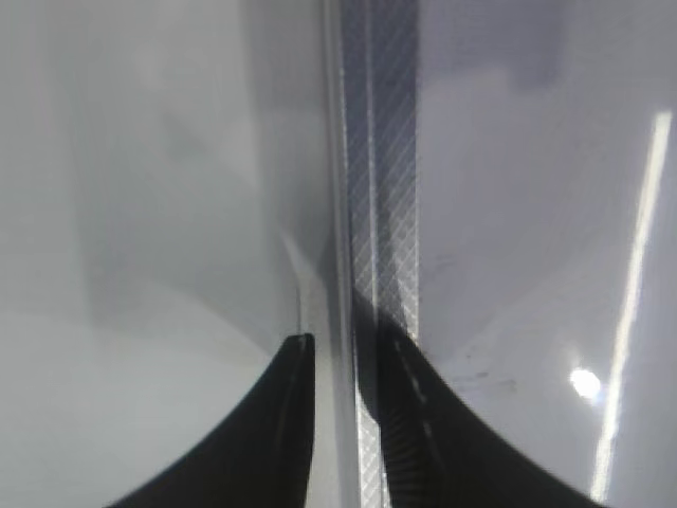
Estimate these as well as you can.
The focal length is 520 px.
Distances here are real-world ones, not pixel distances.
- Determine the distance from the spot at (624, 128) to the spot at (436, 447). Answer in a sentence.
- The straight-line distance between the spot at (624, 128) and the spot at (436, 447) is 94 millimetres.
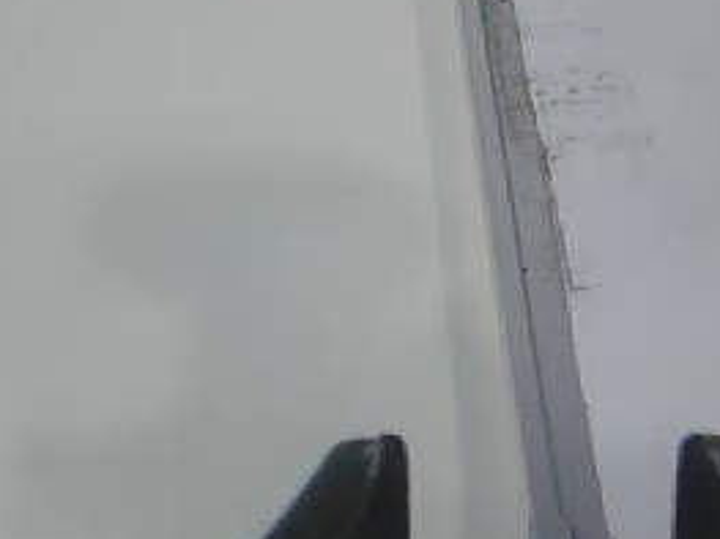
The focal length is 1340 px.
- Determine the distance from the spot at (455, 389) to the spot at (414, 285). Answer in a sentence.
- The straight-line distance between the spot at (455, 389) and the spot at (414, 285) is 36 millimetres.
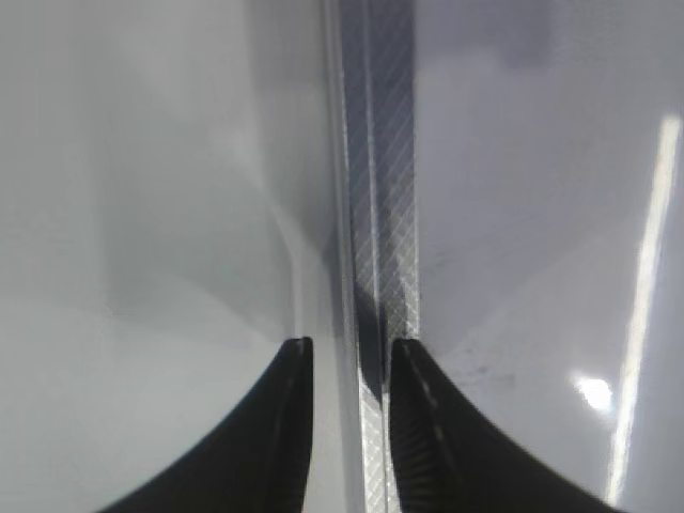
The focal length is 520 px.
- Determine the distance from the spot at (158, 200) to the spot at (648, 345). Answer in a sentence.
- The straight-line distance between the spot at (158, 200) and the spot at (648, 345) is 140 millimetres.
